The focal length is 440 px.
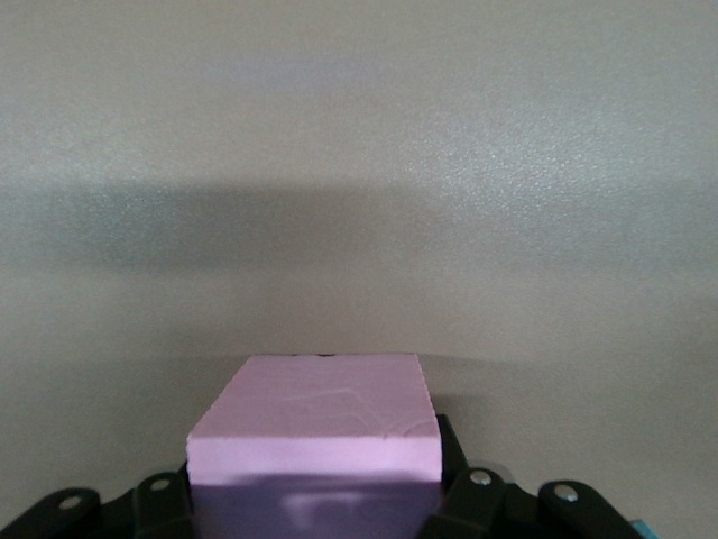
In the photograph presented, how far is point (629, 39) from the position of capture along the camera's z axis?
14.4cm

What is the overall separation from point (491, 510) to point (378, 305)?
0.255 feet

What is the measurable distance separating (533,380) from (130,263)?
155mm

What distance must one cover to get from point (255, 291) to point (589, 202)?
12.4cm

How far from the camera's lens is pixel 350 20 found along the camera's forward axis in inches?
5.66

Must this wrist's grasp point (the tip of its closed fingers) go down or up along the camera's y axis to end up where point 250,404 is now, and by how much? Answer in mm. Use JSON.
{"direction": "up", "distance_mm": 22}

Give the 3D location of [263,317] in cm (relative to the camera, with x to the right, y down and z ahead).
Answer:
(-3.6, 1.7, 16.0)

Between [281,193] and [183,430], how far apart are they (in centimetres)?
9.9

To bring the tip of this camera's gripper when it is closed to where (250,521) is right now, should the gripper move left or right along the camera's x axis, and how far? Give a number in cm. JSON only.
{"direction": "left", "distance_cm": 1.8}

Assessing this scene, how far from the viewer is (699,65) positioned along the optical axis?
0.145 metres

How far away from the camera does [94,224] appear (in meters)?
0.155

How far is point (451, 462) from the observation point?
0.120 meters

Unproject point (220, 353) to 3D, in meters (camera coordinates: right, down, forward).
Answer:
(-0.053, 0.031, 0.162)

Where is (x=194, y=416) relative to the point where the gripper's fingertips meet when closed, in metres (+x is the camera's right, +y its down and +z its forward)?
(-0.054, -0.004, 0.003)

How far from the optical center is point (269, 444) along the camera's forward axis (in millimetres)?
107

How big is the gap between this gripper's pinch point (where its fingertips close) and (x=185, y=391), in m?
0.058

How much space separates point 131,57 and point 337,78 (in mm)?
70

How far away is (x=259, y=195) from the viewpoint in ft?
0.502

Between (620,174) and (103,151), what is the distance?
18.2 centimetres

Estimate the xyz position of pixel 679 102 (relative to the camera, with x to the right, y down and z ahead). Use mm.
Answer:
(109, -58, 147)

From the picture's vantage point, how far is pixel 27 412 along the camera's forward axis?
0.547 feet

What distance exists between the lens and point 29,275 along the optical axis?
158 mm
